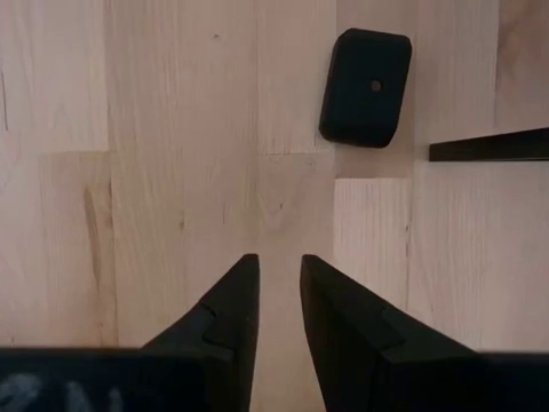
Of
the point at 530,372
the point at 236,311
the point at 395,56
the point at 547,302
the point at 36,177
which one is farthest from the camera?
the point at 547,302

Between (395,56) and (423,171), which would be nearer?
(395,56)

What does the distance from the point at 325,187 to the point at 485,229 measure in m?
0.105

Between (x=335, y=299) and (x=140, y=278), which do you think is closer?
(x=335, y=299)

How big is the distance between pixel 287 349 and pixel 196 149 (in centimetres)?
14.5

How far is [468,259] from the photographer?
244 millimetres

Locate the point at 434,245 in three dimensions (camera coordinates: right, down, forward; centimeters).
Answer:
(10.1, 2.5, 24.2)

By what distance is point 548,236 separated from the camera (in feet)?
0.801

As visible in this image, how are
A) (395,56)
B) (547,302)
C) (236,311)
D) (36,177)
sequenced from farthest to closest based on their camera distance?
(547,302) → (36,177) → (395,56) → (236,311)

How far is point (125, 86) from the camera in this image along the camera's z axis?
0.222 meters

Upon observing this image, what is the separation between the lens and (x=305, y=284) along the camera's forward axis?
0.307 feet

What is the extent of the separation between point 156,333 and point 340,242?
137mm

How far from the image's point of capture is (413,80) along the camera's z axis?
0.229m

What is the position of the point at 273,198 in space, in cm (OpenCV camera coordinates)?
(-0.1, -0.5, 23.4)

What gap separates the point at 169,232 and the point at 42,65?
0.132 metres

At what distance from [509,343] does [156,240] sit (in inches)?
9.51

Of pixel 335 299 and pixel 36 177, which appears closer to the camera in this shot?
pixel 335 299

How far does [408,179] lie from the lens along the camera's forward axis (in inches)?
9.29

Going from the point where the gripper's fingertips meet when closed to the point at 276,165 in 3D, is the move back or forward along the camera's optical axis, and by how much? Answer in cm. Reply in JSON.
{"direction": "forward", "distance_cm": 12.2}

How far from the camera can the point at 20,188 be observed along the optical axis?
227 millimetres

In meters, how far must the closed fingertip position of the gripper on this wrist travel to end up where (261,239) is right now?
0.127

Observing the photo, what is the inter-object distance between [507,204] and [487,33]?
104mm

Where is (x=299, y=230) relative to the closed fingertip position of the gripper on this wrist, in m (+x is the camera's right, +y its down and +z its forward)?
(0.013, -0.003, 0.127)

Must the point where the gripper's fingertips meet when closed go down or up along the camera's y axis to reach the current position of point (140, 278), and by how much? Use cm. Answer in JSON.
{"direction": "down", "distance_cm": 3.0}

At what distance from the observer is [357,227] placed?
0.238m

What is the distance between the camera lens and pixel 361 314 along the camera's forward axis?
68 millimetres

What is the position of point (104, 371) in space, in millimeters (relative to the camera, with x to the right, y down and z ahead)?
(-15, 15, 31)
